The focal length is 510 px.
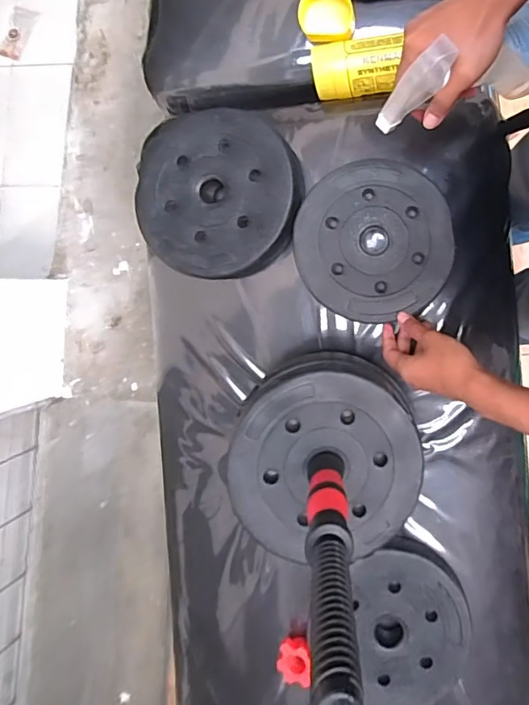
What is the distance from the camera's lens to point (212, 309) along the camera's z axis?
66.1 cm

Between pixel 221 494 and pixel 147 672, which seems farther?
pixel 147 672

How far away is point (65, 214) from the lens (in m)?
1.368

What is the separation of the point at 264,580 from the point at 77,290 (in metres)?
0.945

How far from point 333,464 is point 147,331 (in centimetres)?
88.2

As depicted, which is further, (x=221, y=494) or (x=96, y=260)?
(x=96, y=260)

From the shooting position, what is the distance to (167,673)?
1.448 metres

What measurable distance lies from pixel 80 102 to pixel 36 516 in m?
1.011

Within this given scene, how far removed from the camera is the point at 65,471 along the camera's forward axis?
1.453m

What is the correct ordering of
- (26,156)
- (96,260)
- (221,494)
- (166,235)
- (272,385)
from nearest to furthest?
(272,385) < (166,235) < (221,494) < (96,260) < (26,156)

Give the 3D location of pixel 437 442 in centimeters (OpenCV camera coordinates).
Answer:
(20.4, 9.6, 59.9)

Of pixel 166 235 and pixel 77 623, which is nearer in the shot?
pixel 166 235

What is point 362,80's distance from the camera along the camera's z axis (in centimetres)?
53.7

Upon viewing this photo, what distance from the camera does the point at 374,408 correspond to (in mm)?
507

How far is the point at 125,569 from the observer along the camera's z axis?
1.437 m

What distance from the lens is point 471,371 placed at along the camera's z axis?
17.54 inches

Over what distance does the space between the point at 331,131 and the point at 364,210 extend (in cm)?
15.0

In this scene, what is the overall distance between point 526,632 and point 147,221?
65.8 centimetres

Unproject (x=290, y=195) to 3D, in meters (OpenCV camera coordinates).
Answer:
(0.030, -0.174, 0.535)

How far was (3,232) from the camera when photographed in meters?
1.796

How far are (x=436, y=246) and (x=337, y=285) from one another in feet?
0.381

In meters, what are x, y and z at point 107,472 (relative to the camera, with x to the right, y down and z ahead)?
(-0.350, 0.253, 1.449)

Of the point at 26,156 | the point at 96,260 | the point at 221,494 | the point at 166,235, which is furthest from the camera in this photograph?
the point at 26,156
